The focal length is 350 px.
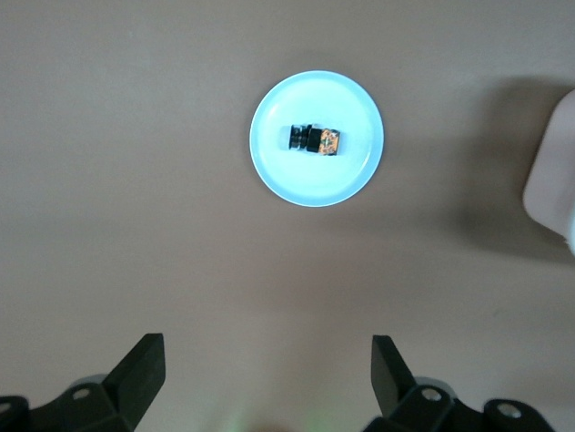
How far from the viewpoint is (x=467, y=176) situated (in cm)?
51.8

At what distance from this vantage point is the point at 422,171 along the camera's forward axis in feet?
1.702

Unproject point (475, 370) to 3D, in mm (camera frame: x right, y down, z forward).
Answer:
(331, 272, 610)

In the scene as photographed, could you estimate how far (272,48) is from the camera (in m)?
0.480

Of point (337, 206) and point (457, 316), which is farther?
point (457, 316)

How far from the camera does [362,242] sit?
0.552m

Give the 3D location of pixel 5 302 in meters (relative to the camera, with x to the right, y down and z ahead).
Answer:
(-0.483, 0.147, 0.600)

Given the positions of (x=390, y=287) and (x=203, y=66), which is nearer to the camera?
(x=203, y=66)

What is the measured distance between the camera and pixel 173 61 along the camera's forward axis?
1.602ft

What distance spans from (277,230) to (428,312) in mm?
289

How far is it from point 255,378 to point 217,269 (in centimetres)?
22.1

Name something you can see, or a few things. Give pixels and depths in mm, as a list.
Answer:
- plate (278, 166): 518 mm
- switch (313, 139): 481 mm

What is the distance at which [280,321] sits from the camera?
0.594 metres

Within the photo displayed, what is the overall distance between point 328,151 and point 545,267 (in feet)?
1.308

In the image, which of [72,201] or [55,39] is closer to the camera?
[55,39]

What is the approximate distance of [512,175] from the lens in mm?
515

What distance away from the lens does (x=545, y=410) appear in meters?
0.628

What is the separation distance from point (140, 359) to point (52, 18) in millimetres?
542
